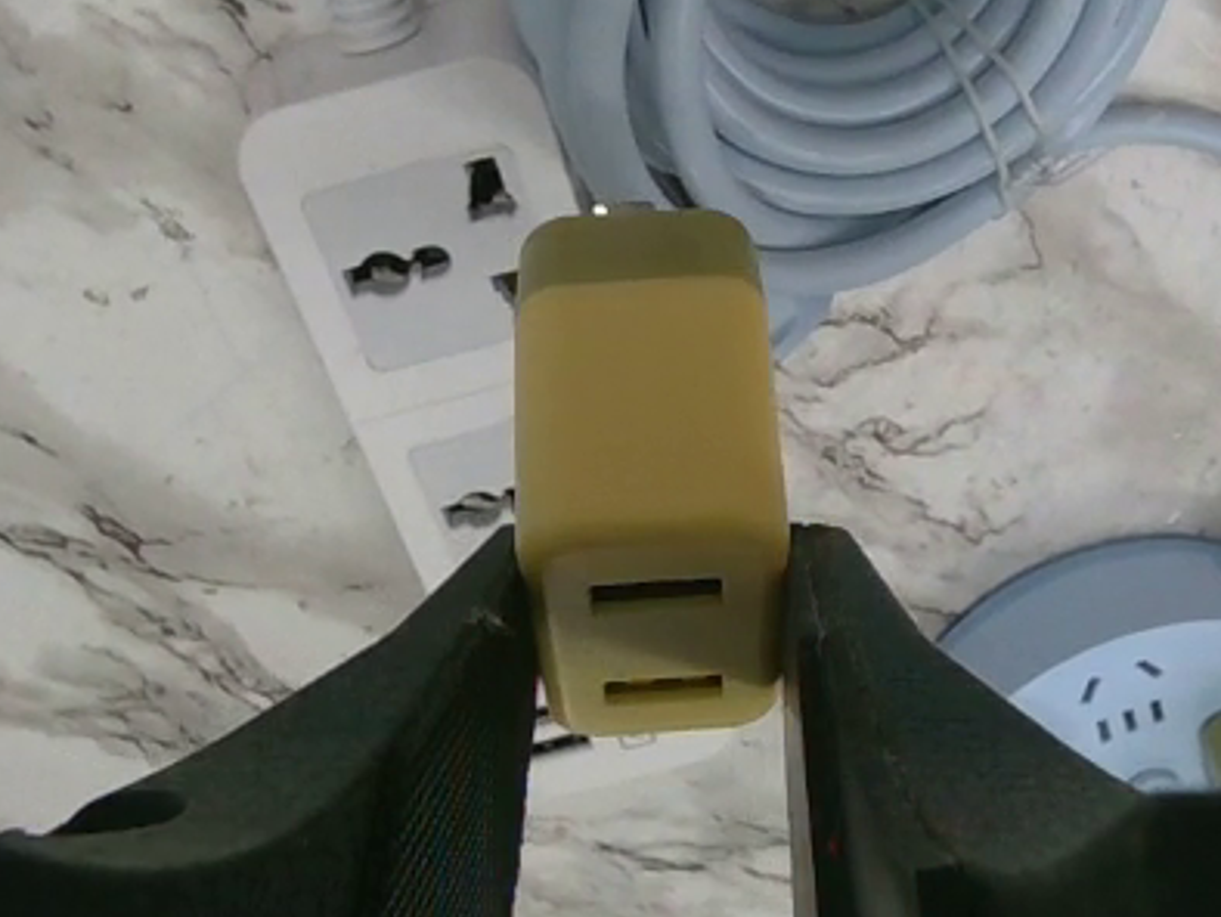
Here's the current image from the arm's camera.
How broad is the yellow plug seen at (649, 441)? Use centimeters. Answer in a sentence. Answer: The span of the yellow plug seen at (649, 441) from edge to edge is 2.5 centimeters.
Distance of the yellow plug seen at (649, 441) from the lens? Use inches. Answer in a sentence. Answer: From where the picture was taken, the yellow plug seen at (649, 441) is about 5.1 inches away.
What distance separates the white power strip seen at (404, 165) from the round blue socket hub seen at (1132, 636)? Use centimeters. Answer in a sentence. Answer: A string stretched from the white power strip seen at (404, 165) to the round blue socket hub seen at (1132, 636) would measure 18.0 centimeters.
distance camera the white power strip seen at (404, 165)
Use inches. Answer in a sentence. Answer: The z-distance from the camera to the white power strip seen at (404, 165) is 8.1 inches.
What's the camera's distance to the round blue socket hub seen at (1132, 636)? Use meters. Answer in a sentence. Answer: In this image, the depth of the round blue socket hub seen at (1132, 636) is roughly 0.286 meters.
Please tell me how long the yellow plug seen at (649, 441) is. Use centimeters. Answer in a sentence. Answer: The longest visible dimension of the yellow plug seen at (649, 441) is 5.5 centimeters.
